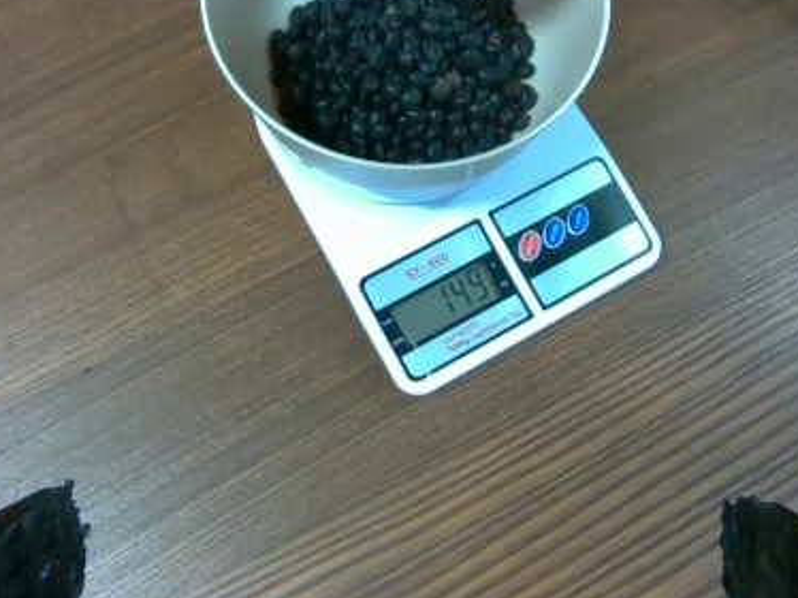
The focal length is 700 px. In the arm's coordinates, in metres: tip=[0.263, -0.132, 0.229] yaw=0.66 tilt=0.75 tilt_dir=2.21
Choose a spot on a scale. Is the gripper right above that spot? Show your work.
Scale: pixel (468, 270)
Spot straight below the gripper: (406, 503)
Error right in the picture ~ 0.028 m
Error up in the picture ~ 0.108 m
Picture right, in the arm's axes = (cos(yaw), sin(yaw)) = (cos(0.66), sin(0.66)) = (0.790, 0.613)
Picture up, in the arm's axes = (-sin(yaw), cos(yaw)) = (-0.613, 0.790)
Move = error right * picture right + error up * picture up = 0.028 * (0.790, 0.613) + 0.108 * (-0.613, 0.790) = (-0.044, 0.102) m
Goal = tip + move = (0.263, -0.132) + (-0.044, 0.102) = (0.219, -0.030) m
Distance to move = sqrt((-0.044)**2 + 0.102**2) = 0.111 m
Lined up (within 0.02 m)? 0.111 >= 0.02, so no
